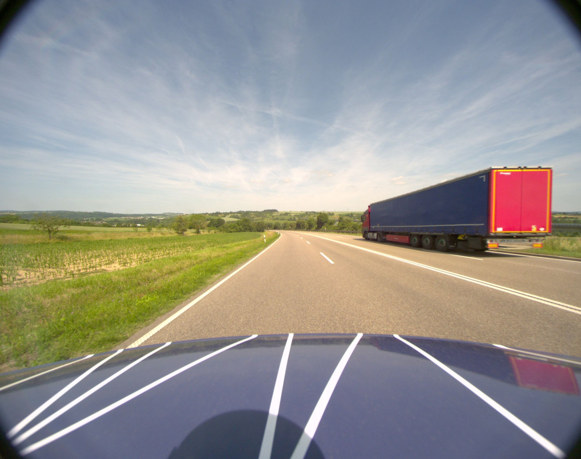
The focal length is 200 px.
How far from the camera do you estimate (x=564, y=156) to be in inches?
267

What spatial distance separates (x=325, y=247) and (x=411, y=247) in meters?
6.61

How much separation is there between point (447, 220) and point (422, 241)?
2.47 m

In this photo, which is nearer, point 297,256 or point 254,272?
point 254,272

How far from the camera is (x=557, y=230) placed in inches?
269

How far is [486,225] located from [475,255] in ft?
5.01

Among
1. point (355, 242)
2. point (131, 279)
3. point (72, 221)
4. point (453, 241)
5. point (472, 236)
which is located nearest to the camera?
point (131, 279)

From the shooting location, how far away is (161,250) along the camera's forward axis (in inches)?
756

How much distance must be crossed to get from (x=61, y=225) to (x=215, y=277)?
4429cm

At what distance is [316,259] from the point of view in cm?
1077

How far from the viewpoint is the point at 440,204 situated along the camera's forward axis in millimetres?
11800

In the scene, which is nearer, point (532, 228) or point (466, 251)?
point (532, 228)

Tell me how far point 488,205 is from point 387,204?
9553mm

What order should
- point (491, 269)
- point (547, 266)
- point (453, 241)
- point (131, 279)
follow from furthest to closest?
point (453, 241), point (491, 269), point (131, 279), point (547, 266)

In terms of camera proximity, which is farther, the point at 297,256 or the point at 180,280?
the point at 297,256

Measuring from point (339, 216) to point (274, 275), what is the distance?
55257 millimetres

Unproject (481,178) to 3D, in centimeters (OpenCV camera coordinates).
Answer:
(858, -239, 921)

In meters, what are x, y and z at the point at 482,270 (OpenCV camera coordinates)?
(6.78, 1.39, 7.26)

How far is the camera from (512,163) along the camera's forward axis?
25.9 feet

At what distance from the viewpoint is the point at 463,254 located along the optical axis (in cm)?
1130

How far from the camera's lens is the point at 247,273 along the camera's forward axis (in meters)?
7.97

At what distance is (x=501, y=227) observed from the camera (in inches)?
328

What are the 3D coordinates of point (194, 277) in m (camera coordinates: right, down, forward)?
(-3.38, 1.57, 7.09)
